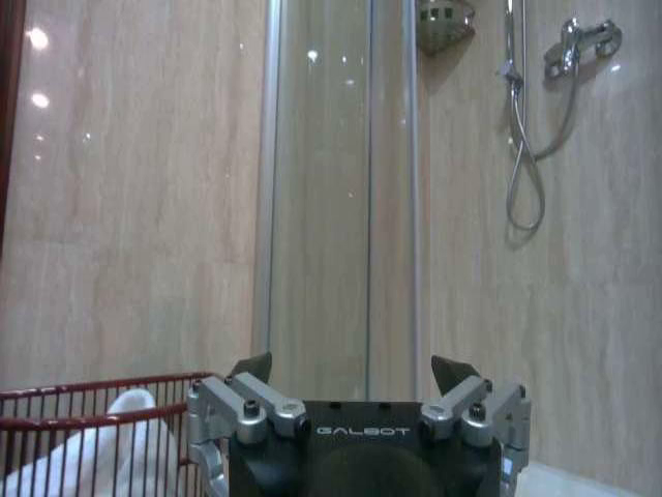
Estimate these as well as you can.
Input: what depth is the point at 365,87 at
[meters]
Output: 0.700 m
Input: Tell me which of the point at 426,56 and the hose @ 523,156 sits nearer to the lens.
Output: the hose @ 523,156
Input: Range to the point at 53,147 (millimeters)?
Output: 645 mm
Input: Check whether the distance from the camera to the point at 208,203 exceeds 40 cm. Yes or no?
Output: yes
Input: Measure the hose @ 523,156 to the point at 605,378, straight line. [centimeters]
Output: 60.1 cm
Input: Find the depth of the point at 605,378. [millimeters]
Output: 999 mm
